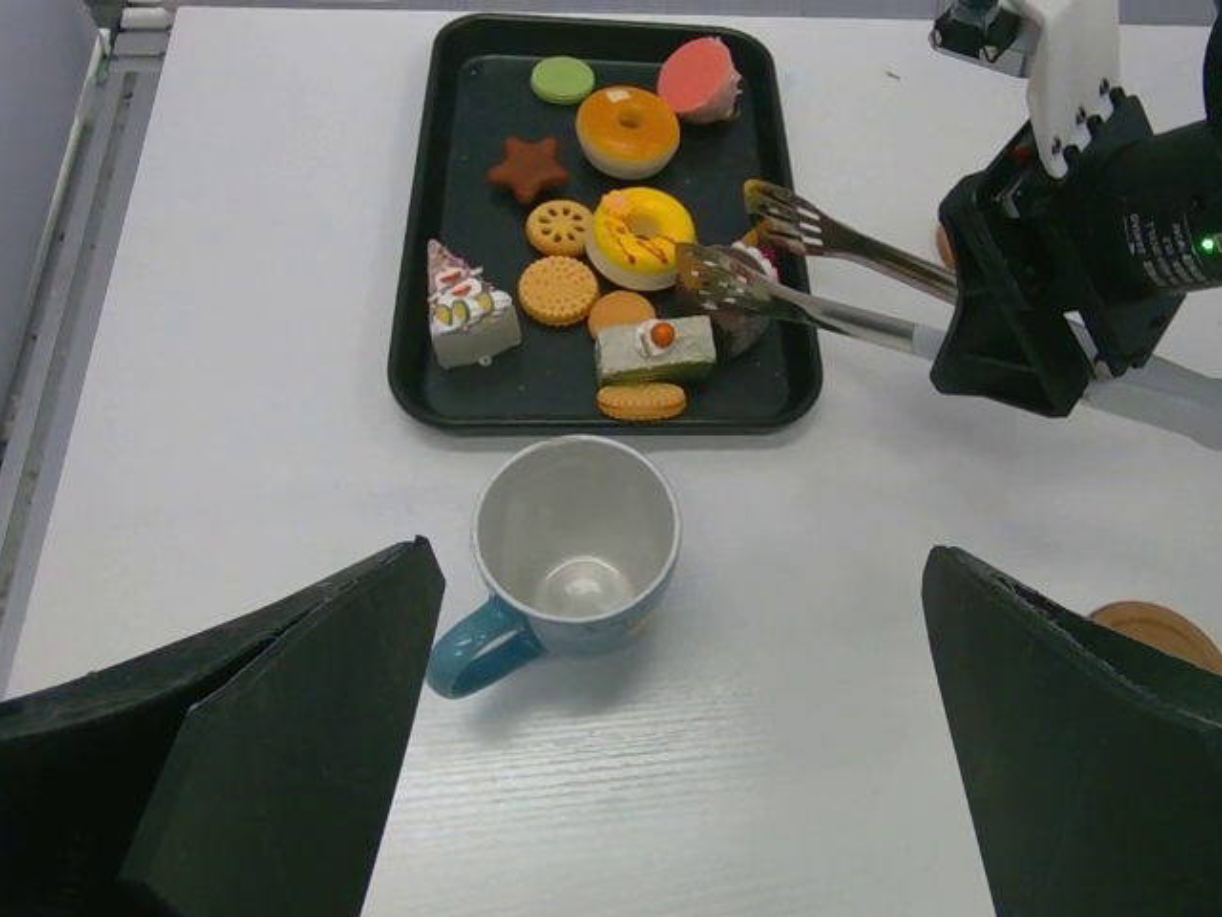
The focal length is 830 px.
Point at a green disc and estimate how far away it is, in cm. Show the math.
Location: (560, 77)
Edge pixels: (531, 81), (594, 81)
Apparent size = 594 - 531 = 63 px
Actual size: about 4.4 cm
Distance from the camera = focal length * actual size / apparent size = 830 * 4.4 / 63 = 58.0 cm
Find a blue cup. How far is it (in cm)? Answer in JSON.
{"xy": [577, 524], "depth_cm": 38.9}
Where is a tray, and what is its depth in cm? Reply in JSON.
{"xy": [527, 392], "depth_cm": 47.1}
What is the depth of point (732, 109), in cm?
58.8
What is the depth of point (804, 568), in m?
0.44
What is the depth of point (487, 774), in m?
0.38
